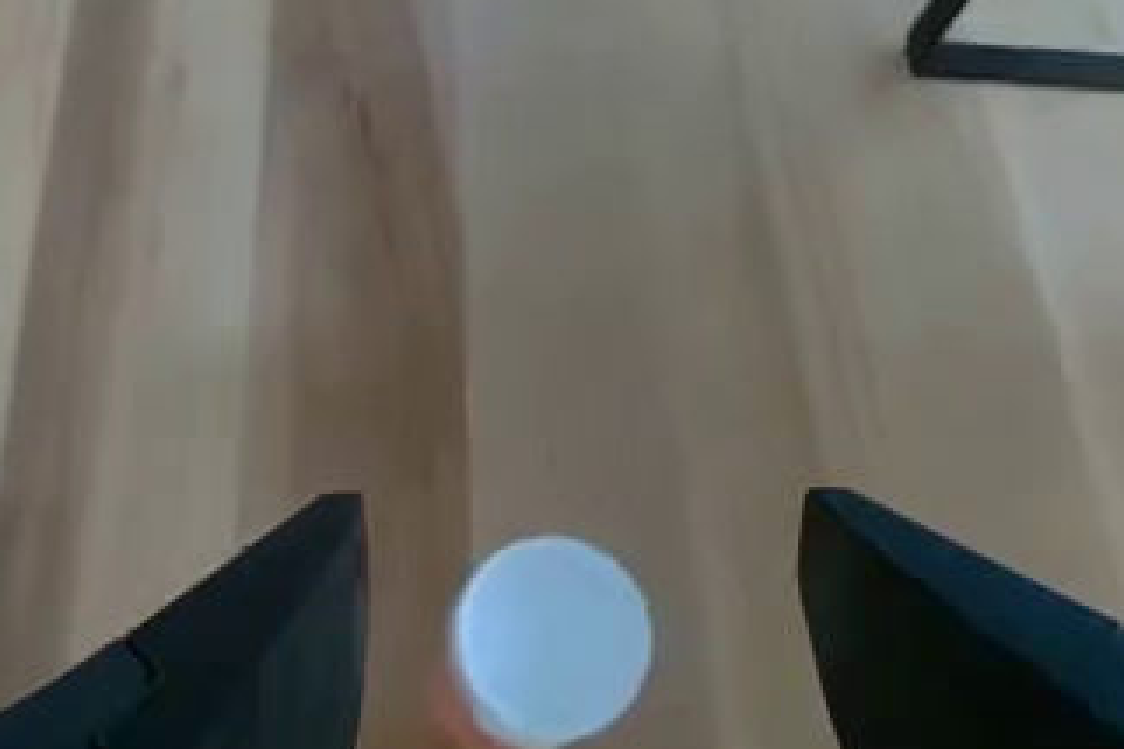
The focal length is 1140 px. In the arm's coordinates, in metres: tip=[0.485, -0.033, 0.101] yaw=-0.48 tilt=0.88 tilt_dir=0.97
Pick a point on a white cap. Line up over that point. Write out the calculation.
White cap: at (554, 621)
Where the gripper would land: (530, 649)
Gap right in the image ≈ 0.003 m
Gap up in the image ≈ 0.004 m
Image right, in the arm's axes = (cos(yaw), sin(yaw)) = (cos(-0.48), sin(-0.48)) = (0.887, -0.462)
Image up, in the arm's axes = (-sin(yaw), cos(yaw)) = (0.462, 0.887)
Move = gap right × image right + gap up × image up = 0.003 × (0.887, -0.462) + 0.004 × (0.462, 0.887) = (0.005, 0.002) m
Target = tip + move = (0.485, -0.033) + (0.005, 0.002) = (0.490, -0.031) m
Distance to move = √(0.005² + 0.002²) = 0.005 m
Already lined up (within 0.02 m)? 0.005 < 0.02, so yes
